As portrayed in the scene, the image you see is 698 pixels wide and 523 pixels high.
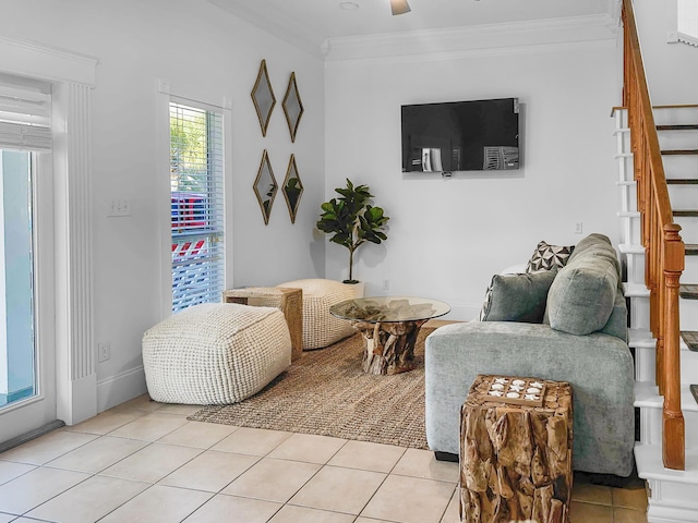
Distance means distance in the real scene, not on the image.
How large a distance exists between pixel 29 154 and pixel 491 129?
13.2ft

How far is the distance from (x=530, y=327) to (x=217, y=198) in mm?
2894

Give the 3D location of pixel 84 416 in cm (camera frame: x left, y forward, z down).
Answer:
(145, 371, 85)

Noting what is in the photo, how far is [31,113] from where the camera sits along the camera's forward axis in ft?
11.3

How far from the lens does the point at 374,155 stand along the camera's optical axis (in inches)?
265

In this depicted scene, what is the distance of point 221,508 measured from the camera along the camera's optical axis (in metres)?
2.61

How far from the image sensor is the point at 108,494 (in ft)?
9.02

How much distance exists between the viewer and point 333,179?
22.6ft

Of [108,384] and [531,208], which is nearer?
[108,384]

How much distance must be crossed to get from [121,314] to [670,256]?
301 centimetres

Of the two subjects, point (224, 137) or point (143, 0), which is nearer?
point (143, 0)

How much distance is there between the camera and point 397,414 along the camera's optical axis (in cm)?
373

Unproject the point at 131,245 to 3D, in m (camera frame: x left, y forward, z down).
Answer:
(1.32, 4.11, -0.10)

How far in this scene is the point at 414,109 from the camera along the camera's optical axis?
643 cm

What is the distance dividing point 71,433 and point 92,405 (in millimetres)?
282

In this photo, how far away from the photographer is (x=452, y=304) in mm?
6547

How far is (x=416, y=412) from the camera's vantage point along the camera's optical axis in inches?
148

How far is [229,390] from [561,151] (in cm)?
382

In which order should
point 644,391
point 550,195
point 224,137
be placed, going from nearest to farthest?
point 644,391 → point 224,137 → point 550,195

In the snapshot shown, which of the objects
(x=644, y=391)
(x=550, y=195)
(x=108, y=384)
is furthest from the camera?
(x=550, y=195)

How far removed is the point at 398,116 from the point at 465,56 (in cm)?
83

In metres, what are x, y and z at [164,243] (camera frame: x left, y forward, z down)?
(1.19, 4.37, -0.12)

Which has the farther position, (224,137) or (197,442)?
(224,137)
